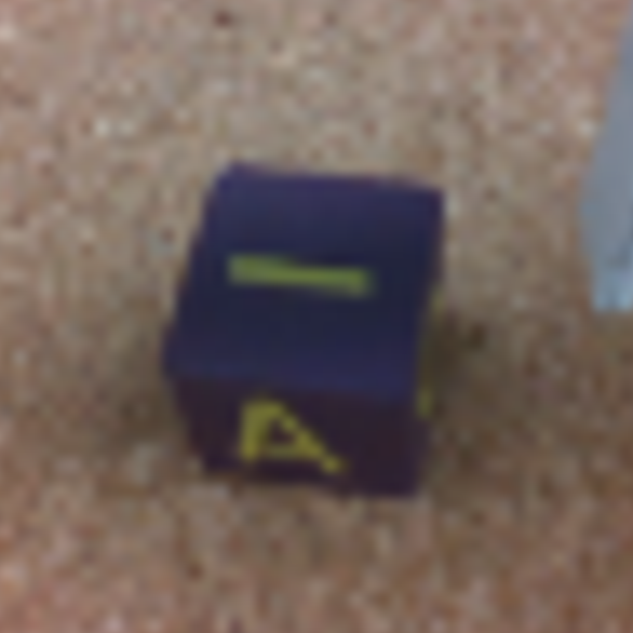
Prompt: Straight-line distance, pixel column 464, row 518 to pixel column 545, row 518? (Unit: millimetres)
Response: They're about 11mm apart.

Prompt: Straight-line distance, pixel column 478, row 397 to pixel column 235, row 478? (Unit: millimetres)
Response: They're about 39mm apart.

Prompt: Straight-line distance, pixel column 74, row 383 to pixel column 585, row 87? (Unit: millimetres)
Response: They're about 101mm apart.

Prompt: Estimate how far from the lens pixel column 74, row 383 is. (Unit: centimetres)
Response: Pixel column 74, row 383 sits about 23cm away.

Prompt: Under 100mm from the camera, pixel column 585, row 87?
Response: No.

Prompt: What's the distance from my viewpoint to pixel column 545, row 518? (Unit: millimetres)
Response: Its depth is about 207mm.

